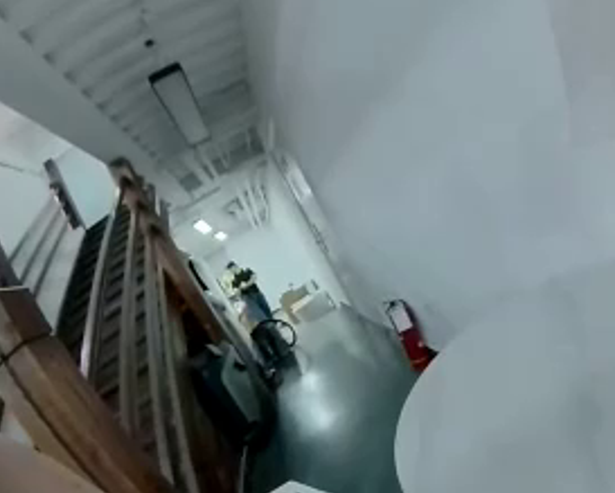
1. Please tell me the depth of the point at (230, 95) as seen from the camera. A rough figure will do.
3.3 metres.
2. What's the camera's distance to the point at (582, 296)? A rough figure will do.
0.4 metres.
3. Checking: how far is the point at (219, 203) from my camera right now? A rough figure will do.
4.6 metres.
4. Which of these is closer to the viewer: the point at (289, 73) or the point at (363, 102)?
The point at (363, 102).
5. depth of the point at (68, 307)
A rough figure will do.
3.0 metres.
